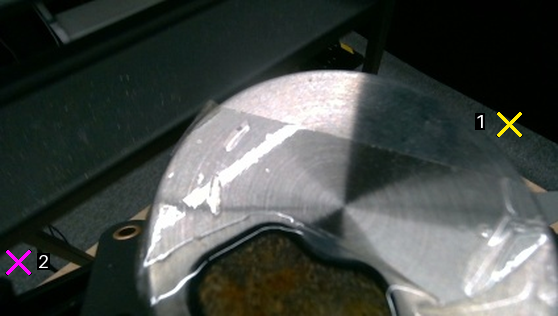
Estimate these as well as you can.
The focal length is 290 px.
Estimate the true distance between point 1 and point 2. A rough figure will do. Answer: 2.2 m
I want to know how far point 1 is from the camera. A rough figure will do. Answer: 1.2 m
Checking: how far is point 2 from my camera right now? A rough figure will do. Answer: 1.2 m
